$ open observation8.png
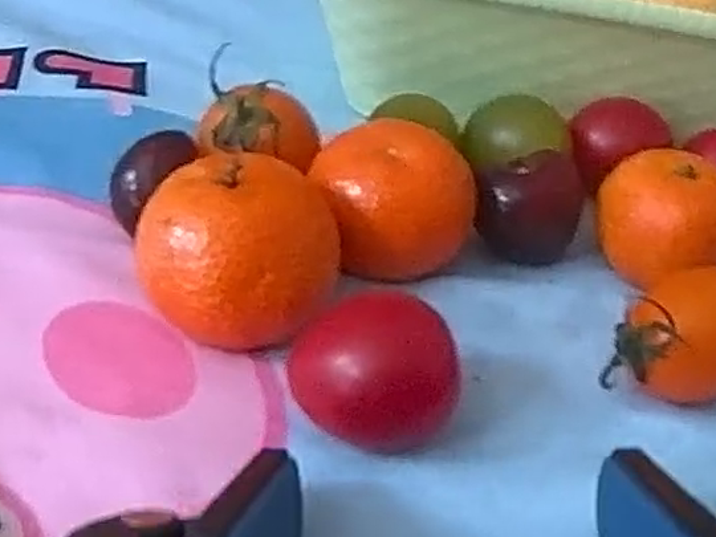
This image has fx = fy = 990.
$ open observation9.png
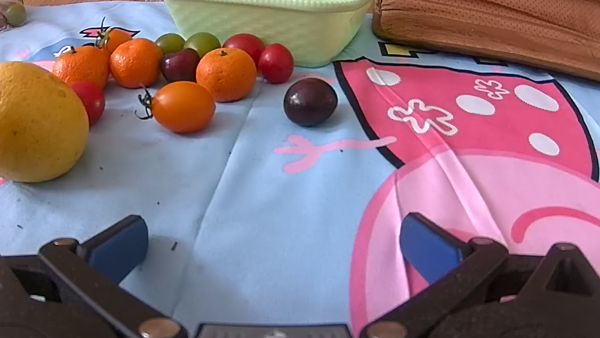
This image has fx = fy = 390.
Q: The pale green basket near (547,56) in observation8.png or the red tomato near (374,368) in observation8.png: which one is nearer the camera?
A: the red tomato
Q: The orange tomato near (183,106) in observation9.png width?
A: 0.036 m
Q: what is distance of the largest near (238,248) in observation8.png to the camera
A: 0.188 m
